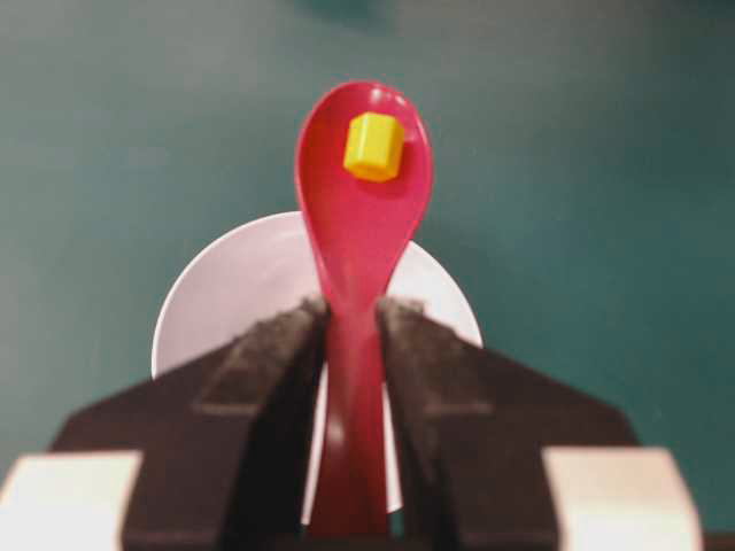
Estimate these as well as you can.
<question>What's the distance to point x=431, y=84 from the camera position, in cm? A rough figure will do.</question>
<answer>51</answer>
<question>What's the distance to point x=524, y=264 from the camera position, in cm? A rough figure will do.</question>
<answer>45</answer>
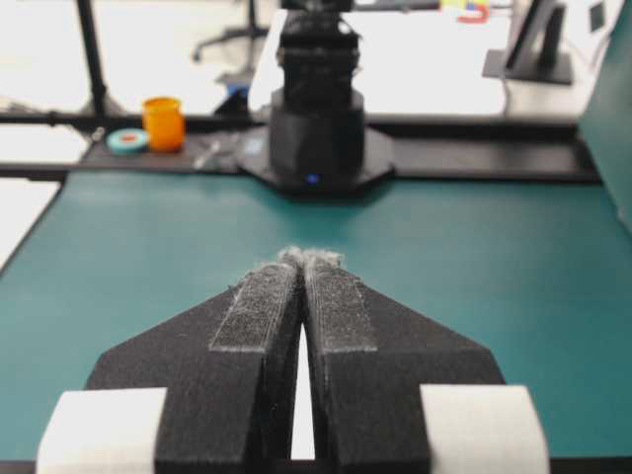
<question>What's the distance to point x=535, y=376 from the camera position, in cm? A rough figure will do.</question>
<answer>52</answer>
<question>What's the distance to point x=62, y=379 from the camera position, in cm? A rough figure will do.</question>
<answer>51</answer>
